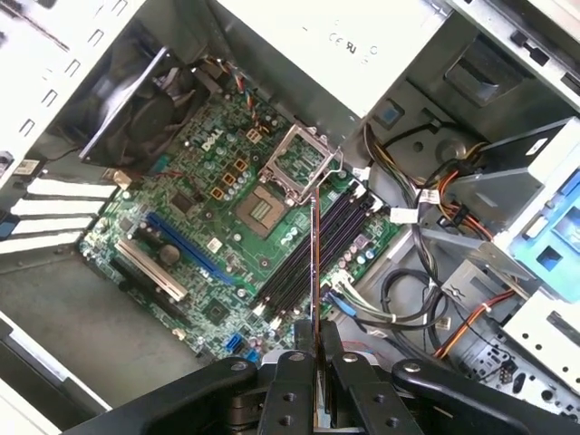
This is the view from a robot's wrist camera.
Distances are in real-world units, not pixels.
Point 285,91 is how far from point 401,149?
Around 13.5 cm.

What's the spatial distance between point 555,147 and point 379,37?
Around 12.0 cm.

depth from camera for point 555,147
Around 20.5 cm.

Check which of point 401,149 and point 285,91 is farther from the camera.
Point 401,149.

